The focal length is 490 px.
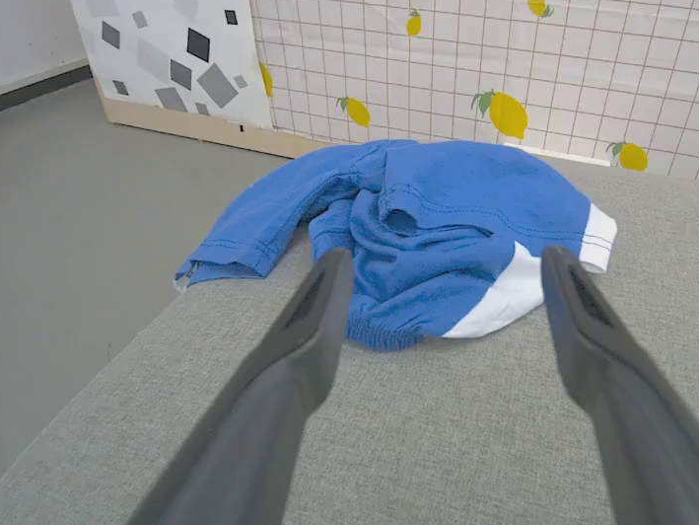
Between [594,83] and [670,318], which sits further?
[594,83]

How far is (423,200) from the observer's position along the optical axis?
314 mm

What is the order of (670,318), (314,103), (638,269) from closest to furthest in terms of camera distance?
(670,318), (638,269), (314,103)

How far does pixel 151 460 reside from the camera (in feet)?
0.823

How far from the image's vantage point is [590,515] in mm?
199

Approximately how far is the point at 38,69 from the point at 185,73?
759 mm

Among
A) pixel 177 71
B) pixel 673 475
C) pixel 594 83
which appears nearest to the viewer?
pixel 673 475

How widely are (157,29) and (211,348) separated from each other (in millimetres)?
1149

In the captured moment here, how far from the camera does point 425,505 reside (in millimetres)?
214

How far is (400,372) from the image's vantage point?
0.268 meters

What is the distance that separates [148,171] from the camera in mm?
1298

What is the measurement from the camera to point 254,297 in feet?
1.092

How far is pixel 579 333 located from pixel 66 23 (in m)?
2.010

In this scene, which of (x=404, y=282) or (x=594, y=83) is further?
(x=594, y=83)

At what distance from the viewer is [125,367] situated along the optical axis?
298 millimetres

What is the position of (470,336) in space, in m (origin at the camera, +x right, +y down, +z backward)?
(0.070, 0.042, -0.278)

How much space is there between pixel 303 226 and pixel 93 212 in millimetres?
949

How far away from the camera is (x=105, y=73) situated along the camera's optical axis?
136.5 centimetres

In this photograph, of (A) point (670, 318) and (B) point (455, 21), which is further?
(B) point (455, 21)

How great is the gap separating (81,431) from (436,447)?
0.176m

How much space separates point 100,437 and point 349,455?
0.411ft

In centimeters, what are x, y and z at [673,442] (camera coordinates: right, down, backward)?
(4.8, 2.7, -6.7)

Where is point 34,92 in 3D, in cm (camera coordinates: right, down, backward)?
(-102.0, -55.9, -169.8)
